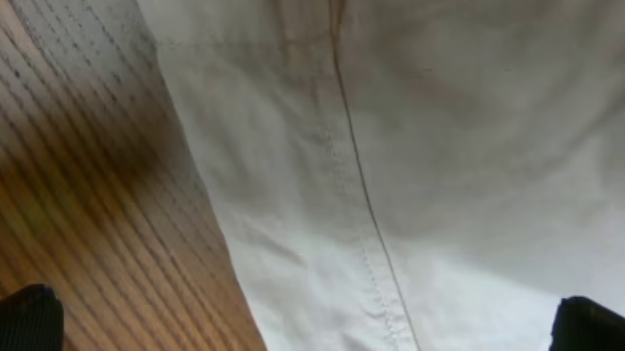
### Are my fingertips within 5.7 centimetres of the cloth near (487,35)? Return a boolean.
false

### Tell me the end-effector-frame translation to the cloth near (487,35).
4.7 centimetres to the right; 3.6 centimetres up; 6.2 centimetres forward

